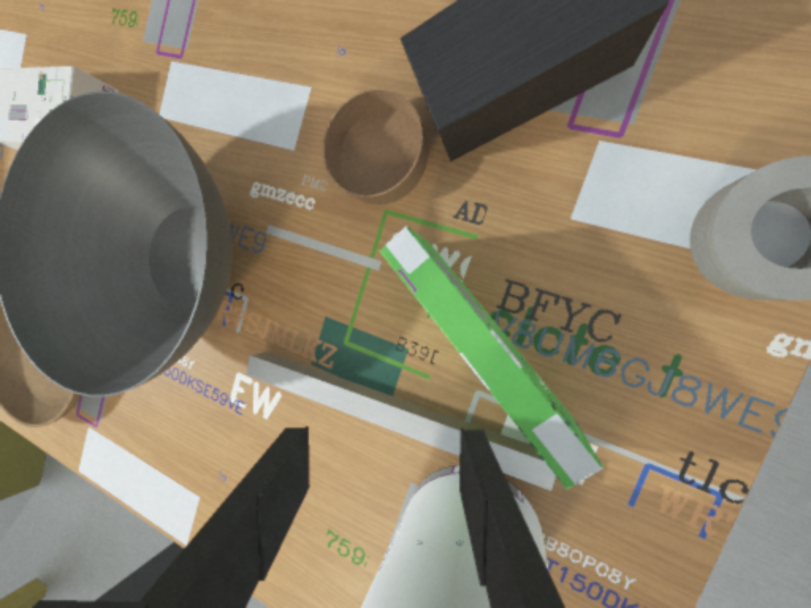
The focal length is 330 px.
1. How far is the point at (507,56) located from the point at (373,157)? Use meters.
Approximately 0.09 m
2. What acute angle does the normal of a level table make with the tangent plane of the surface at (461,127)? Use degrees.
Approximately 1 deg
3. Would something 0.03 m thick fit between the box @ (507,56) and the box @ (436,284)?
Yep
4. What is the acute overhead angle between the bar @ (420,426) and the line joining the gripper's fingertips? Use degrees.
Approximately 14 deg
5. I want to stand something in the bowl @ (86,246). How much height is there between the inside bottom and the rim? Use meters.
Approximately 0.06 m
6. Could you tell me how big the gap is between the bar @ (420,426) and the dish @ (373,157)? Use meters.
Approximately 0.11 m
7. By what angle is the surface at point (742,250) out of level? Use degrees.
Approximately 0 deg
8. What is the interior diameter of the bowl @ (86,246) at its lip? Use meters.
Approximately 0.16 m
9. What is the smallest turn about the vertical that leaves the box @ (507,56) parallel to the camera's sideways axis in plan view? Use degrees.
Approximately 22 deg
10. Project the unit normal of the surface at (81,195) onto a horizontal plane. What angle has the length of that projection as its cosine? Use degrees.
Approximately 38 deg
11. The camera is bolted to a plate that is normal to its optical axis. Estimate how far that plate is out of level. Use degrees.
Approximately 16 deg
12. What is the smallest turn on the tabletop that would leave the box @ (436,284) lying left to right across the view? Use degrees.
Approximately 51 deg
